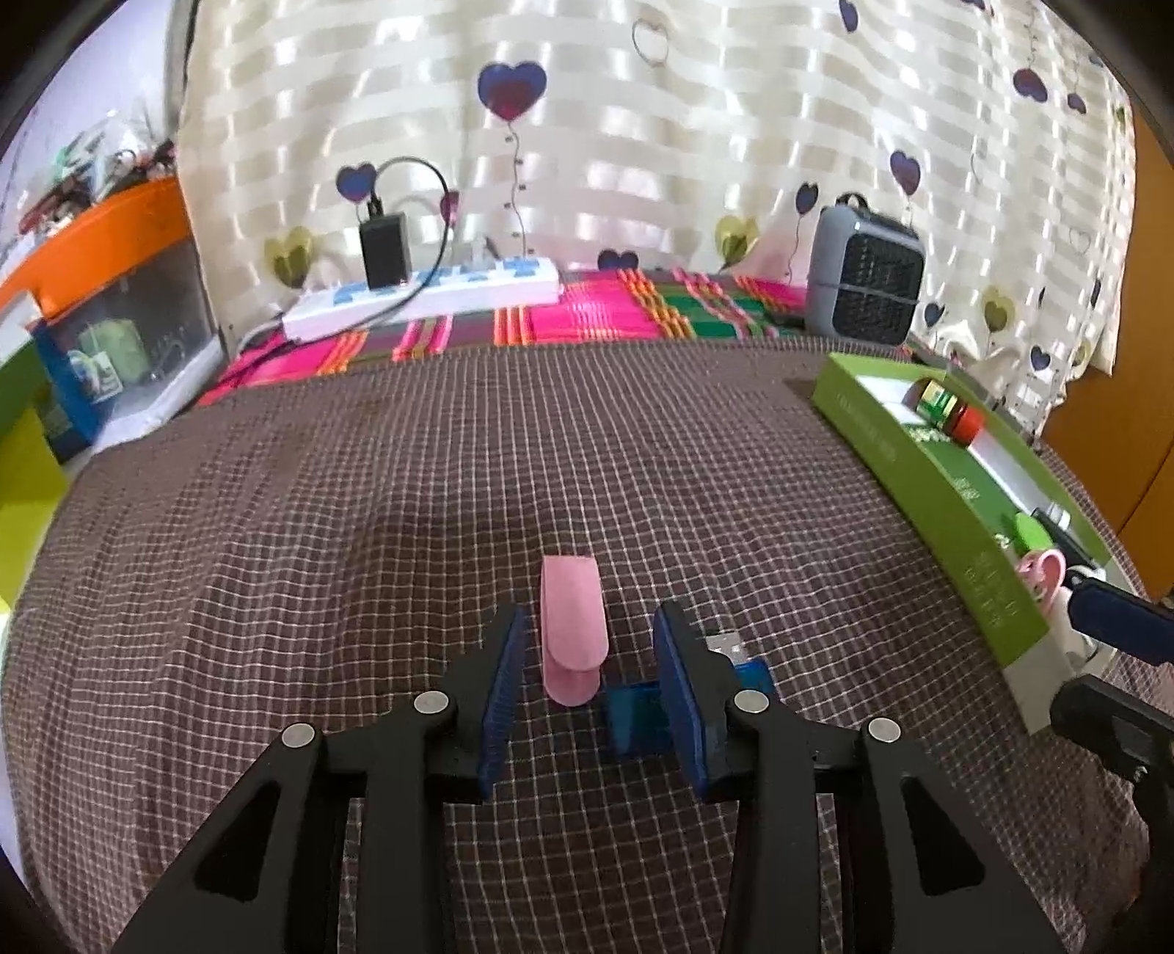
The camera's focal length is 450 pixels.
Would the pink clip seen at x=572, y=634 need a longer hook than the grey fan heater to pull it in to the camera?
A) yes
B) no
B
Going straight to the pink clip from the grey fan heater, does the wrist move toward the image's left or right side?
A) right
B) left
B
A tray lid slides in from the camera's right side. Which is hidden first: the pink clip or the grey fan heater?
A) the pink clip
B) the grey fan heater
B
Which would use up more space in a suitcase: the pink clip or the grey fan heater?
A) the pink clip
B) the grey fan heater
B
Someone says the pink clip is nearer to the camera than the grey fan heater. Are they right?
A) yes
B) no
A
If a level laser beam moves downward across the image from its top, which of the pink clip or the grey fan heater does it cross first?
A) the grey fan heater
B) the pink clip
A
